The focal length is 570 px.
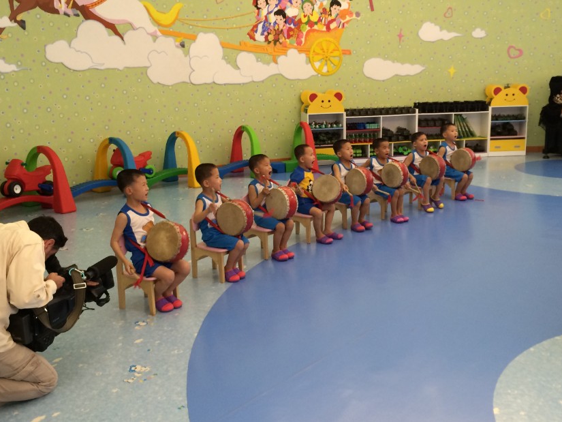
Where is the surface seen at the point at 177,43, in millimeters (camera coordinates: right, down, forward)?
(-1737, -2818, 9695)

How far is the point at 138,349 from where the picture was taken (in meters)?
3.68

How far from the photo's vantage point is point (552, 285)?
14.6 ft

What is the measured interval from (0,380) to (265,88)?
8.28m

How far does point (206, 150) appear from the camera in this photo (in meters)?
10.3

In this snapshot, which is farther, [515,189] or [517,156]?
[517,156]

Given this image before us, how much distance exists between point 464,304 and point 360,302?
2.48 feet

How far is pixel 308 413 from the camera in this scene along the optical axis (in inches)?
113

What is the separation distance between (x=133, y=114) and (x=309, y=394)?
7.40 m

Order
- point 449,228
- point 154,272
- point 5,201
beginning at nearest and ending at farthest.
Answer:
point 154,272, point 449,228, point 5,201

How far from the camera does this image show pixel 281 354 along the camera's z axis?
3.52 metres

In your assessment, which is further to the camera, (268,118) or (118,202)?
(268,118)

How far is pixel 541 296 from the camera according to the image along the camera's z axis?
13.9 ft

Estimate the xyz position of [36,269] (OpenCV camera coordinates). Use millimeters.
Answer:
(-1206, 289, 2875)

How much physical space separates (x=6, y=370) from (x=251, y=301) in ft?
6.05

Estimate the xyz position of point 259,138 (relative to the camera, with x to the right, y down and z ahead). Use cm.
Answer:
(-40, -136, 1073)

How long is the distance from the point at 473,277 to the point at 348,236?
5.76 ft

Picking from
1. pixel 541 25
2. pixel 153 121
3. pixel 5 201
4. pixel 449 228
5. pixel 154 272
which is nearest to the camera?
pixel 154 272

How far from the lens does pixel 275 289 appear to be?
4.64 metres

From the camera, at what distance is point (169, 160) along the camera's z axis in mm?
9708

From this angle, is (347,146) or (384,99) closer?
(347,146)

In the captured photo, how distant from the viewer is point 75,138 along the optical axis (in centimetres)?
901

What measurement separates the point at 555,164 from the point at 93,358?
9.32 metres
